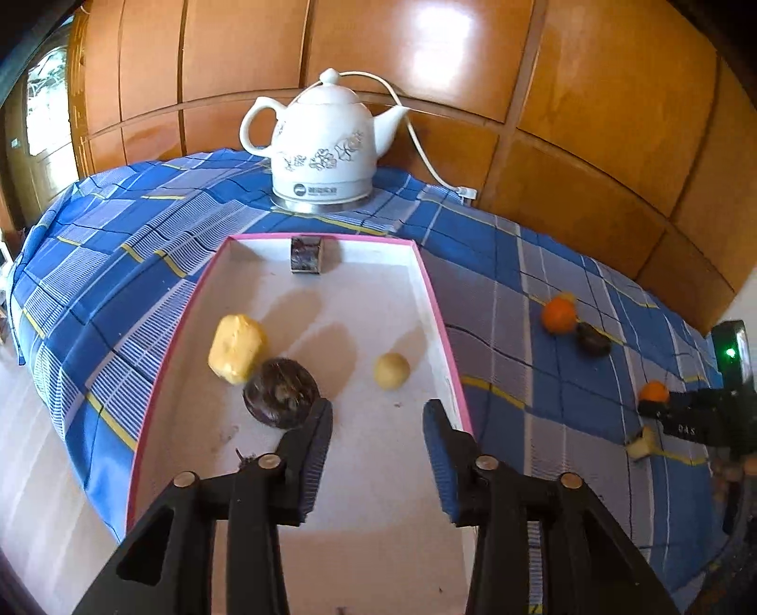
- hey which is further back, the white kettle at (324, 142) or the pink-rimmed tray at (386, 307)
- the white kettle
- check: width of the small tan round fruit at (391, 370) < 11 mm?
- no
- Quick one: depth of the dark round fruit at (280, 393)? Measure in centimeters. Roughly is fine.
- ~16 cm
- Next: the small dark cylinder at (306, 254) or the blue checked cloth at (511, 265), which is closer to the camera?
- the small dark cylinder
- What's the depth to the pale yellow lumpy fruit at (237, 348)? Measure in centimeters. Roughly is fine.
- ~17 cm
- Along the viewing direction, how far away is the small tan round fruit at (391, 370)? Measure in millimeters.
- ~184 mm
